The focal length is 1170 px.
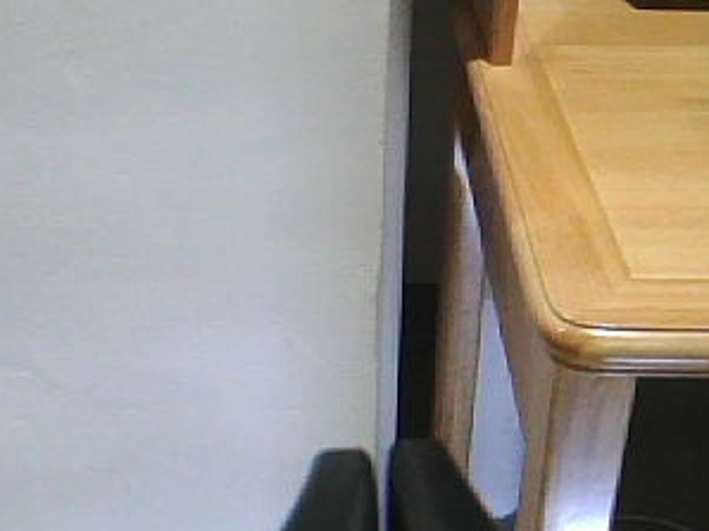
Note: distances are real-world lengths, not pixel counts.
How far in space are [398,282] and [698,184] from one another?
0.866ft

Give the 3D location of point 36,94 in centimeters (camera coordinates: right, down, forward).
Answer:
(-19.8, -10.7, 73.7)

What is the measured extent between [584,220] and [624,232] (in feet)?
0.068

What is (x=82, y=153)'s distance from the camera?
760 mm

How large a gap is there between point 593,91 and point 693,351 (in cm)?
25.5

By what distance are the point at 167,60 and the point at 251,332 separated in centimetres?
21.1

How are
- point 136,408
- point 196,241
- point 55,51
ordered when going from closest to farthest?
point 55,51
point 196,241
point 136,408

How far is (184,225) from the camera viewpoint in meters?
0.791

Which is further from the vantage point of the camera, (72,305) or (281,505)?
(281,505)

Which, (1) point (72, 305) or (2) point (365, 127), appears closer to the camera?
(2) point (365, 127)

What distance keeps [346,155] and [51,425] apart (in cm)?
31.0

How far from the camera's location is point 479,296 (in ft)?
3.048

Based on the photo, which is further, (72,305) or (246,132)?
(72,305)

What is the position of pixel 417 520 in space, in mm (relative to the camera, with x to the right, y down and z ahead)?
(5, 22, 101)

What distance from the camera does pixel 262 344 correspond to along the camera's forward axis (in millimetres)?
844

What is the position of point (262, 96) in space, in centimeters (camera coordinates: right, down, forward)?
(-5.8, -10.7, 74.2)

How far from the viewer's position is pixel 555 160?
62.7 centimetres

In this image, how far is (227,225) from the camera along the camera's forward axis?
31.16 inches

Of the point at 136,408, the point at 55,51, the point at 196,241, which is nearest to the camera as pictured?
the point at 55,51

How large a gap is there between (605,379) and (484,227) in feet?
0.556

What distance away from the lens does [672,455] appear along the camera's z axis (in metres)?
1.525

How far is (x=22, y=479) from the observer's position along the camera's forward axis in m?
0.904

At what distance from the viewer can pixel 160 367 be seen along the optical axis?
33.59 inches
